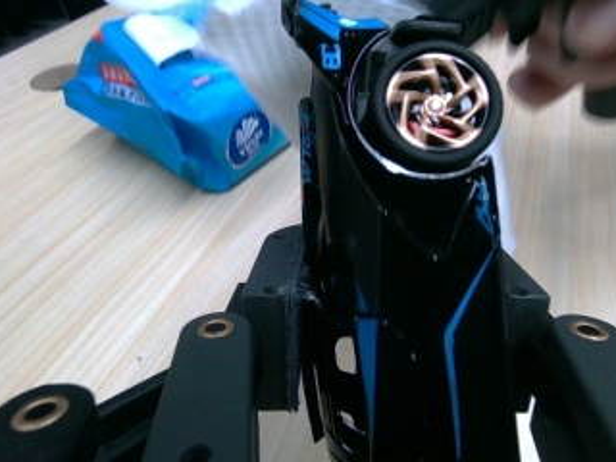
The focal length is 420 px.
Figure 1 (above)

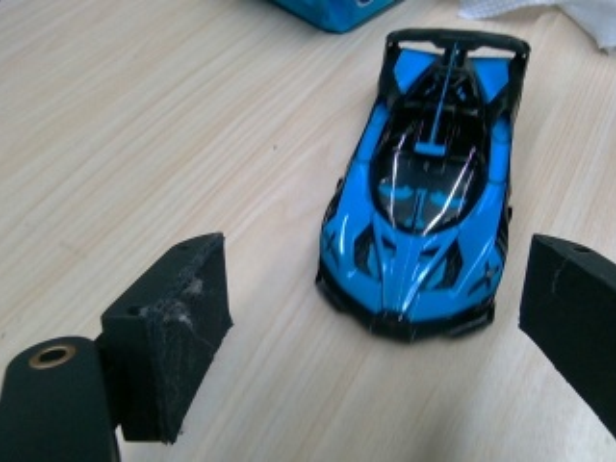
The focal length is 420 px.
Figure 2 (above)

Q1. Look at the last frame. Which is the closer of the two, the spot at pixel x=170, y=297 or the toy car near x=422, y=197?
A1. spot at pixel x=170, y=297

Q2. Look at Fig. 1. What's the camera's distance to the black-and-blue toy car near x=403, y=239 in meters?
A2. 0.070

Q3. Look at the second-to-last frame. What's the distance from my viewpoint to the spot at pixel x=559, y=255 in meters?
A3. 0.211

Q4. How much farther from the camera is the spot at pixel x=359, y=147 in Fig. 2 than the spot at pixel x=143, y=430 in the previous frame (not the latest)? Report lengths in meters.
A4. 0.106

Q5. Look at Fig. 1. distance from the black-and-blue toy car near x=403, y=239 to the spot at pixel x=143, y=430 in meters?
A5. 0.052

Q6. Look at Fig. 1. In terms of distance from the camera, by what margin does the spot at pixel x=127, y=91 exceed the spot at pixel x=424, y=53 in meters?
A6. 0.170

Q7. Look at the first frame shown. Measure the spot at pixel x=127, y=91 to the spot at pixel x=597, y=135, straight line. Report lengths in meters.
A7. 0.304

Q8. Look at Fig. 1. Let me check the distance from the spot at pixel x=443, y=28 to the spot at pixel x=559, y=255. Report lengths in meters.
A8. 0.184

